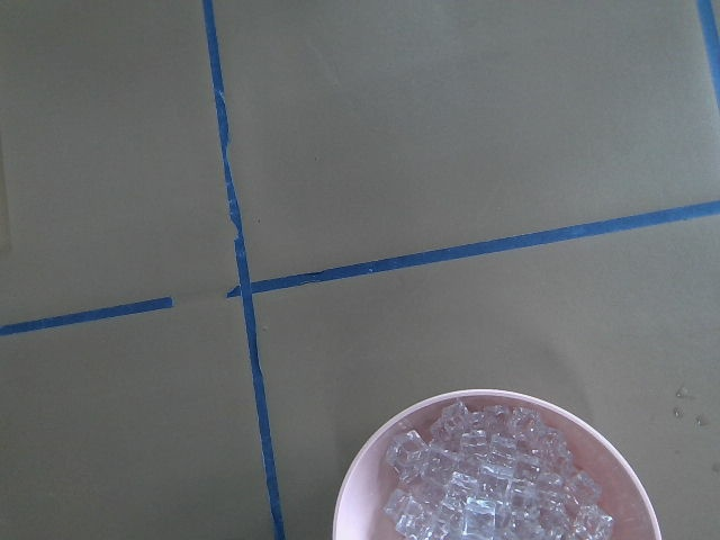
Please tell me the depth of the spot at pixel [618, 351] as seen from the camera.
40.6 centimetres
Could you estimate how far the spot at pixel [205, 330] is from the camera?
47.1 centimetres
What's the distance to the spot at pixel [638, 195] from the camera position?
40.7 centimetres
please estimate depth for the spot at pixel [35, 233]
50.7 centimetres
How far away does the spot at pixel [560, 494] sit from the point where this was shot?
37.1 centimetres
is the spot at pixel [138, 311] closer than 90 centimetres to the camera
yes
What is the true 3D distance from the spot at pixel [35, 233] to the spot at pixel [638, 195]?
54.5 centimetres
Determine whether the spot at pixel [164, 252] is positioned at a distance of less than 90 centimetres from the camera.
yes
